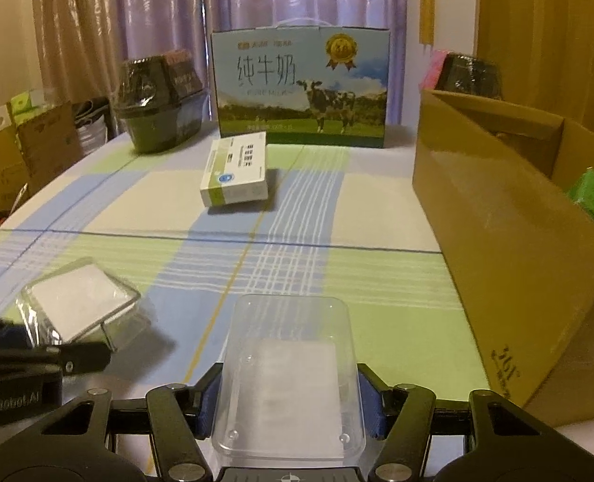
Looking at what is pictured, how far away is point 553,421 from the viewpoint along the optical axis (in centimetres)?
14.9

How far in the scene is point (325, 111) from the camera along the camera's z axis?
0.534 meters

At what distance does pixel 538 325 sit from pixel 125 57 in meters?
1.751

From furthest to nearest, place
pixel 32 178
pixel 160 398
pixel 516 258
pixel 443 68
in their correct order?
1. pixel 32 178
2. pixel 443 68
3. pixel 516 258
4. pixel 160 398

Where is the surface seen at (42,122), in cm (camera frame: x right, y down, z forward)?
(-89.8, -46.1, 98.0)

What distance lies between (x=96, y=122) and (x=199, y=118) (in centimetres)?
100.9

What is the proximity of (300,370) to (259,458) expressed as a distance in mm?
37

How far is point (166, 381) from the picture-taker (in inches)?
7.85

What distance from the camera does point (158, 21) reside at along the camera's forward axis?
126.2 centimetres

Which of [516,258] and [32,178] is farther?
[32,178]

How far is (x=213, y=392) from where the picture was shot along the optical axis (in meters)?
0.107

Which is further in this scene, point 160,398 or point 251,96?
point 251,96

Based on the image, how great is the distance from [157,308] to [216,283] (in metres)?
0.053

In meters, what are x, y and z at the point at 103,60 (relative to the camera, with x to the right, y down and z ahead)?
(-0.889, -0.886, 1.330)

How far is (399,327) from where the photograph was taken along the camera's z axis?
239 millimetres

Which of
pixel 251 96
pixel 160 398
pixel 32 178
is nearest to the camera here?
pixel 160 398

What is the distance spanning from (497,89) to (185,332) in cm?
51.2

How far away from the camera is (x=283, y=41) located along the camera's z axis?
0.477m

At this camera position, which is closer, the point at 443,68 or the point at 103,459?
the point at 103,459

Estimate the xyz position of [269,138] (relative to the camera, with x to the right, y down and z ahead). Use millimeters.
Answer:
(-45, -172, 571)

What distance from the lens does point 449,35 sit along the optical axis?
2.356ft

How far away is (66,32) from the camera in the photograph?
130.0cm

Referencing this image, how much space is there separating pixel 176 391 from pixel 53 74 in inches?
81.35
